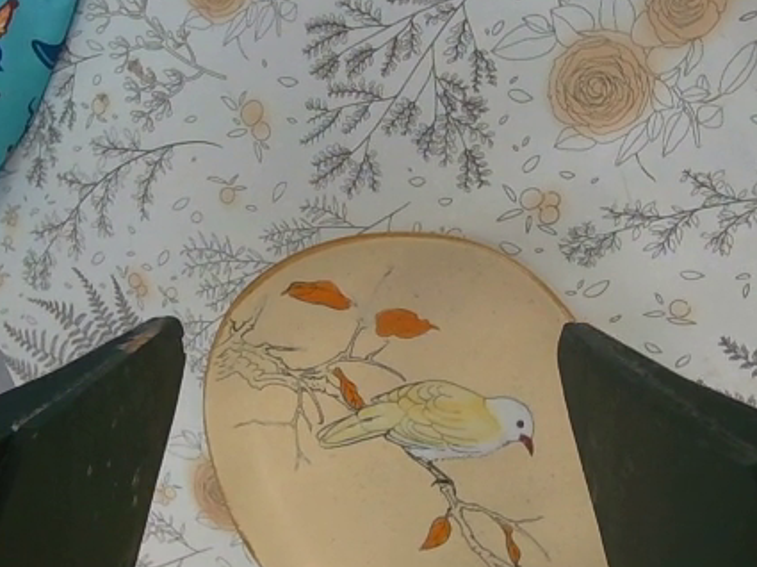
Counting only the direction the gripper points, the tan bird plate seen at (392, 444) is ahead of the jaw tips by 0.06 m.
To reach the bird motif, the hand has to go right.
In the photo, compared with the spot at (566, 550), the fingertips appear higher.
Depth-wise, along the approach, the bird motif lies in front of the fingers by 0.06 m.
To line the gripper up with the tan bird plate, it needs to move 0.01 m to the right.
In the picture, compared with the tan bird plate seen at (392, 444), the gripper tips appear higher.
